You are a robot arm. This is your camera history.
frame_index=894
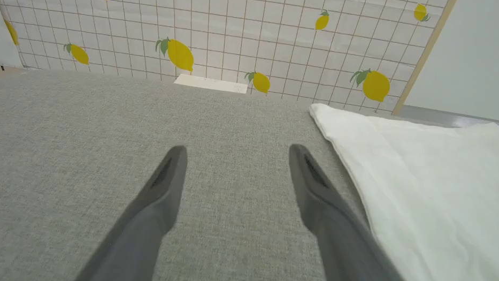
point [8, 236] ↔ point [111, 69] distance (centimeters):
83.3
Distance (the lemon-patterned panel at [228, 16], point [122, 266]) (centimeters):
75.8
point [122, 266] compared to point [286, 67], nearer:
point [122, 266]
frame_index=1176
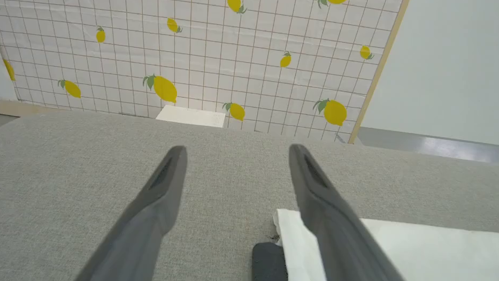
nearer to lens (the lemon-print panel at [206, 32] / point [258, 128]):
lemon-print panel at [206, 32]
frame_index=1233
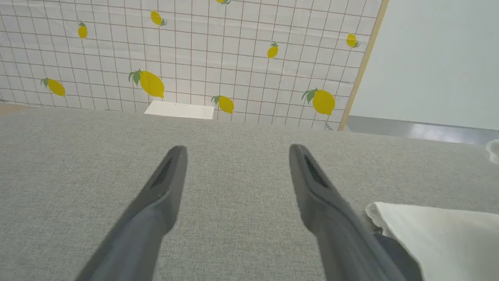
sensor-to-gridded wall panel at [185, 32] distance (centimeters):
79.0
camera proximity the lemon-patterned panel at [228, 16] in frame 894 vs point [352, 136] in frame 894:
point [352, 136] in frame 894
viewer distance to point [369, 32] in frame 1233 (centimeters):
81.8
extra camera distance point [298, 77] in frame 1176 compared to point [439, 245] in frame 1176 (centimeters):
60.6
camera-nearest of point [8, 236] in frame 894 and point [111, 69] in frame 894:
point [8, 236] in frame 894
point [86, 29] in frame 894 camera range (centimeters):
76.2
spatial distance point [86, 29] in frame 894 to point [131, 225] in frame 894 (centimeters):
91.6
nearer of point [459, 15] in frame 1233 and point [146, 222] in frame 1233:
point [146, 222] in frame 1233
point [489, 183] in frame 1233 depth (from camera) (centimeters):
35.2
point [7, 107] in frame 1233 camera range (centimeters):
89.2
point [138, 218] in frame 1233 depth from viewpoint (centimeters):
7.5
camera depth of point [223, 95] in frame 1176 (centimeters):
90.9
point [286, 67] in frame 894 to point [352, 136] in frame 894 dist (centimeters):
57.5
